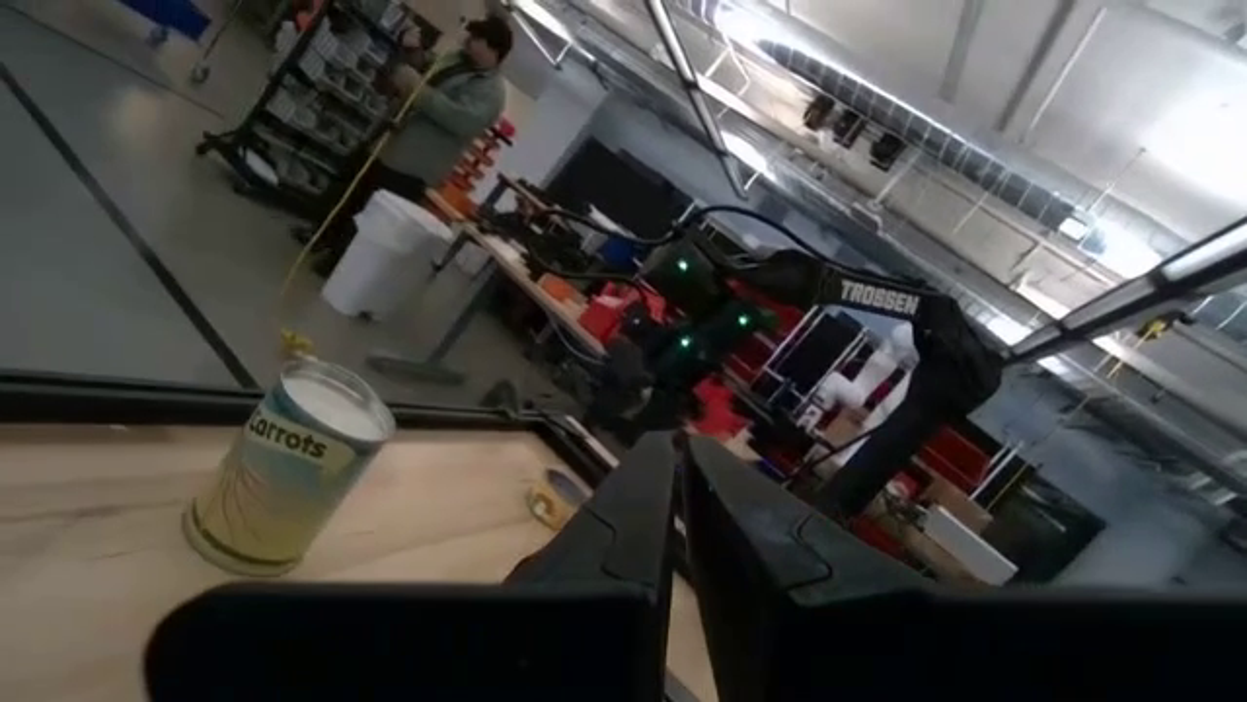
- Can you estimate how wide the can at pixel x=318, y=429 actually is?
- 62 mm
